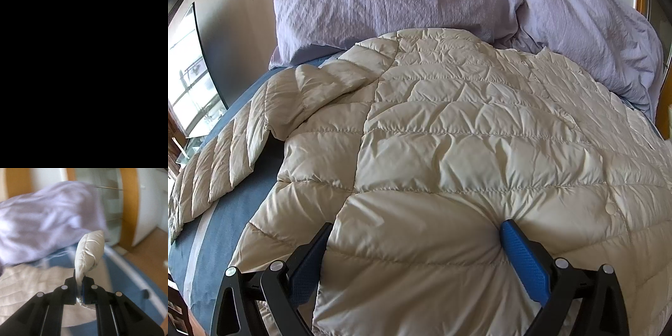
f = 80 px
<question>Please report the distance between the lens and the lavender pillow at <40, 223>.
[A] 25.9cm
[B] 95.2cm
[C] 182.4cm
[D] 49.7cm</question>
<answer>[A]</answer>
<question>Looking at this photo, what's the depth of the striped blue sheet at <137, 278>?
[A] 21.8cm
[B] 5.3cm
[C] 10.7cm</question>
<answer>[A]</answer>
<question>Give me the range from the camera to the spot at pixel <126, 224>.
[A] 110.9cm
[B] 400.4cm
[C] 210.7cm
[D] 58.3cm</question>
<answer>[A]</answer>
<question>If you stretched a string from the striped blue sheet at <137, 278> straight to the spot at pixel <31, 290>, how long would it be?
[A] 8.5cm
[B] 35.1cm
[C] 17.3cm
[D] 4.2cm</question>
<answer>[B]</answer>
